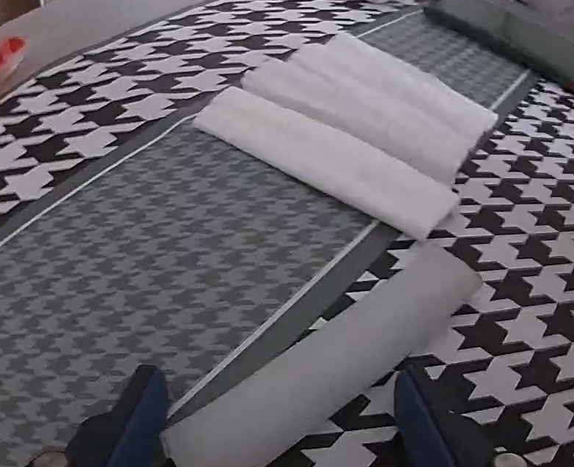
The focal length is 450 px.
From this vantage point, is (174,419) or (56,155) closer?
(174,419)

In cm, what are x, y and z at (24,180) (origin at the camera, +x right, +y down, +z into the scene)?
(-12.2, -2.6, 18.5)

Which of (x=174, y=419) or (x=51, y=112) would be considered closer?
(x=174, y=419)

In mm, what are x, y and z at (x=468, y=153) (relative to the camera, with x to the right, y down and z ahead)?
(86, -38, 199)

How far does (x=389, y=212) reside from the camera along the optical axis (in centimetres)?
16.5

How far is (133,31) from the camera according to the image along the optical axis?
0.961 feet

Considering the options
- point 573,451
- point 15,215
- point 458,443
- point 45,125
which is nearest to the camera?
point 458,443

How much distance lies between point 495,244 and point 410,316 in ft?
0.19

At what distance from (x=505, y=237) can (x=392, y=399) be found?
85 mm

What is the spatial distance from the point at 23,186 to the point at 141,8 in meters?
0.22

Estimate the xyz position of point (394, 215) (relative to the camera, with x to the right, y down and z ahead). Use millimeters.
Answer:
(39, -7, 164)

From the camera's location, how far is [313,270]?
153mm

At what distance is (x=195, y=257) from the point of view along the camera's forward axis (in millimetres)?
156

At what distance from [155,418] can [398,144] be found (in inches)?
5.80

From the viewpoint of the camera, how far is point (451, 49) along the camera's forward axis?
0.28m

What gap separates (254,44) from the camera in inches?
10.66

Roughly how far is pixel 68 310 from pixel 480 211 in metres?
0.16

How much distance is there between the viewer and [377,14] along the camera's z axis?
315mm

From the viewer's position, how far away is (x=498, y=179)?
7.44 inches

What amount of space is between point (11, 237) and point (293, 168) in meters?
0.12

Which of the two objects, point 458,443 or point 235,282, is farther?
point 235,282

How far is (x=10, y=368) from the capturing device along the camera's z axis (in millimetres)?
124

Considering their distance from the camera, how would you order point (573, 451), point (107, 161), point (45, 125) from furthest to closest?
point (45, 125) > point (107, 161) > point (573, 451)
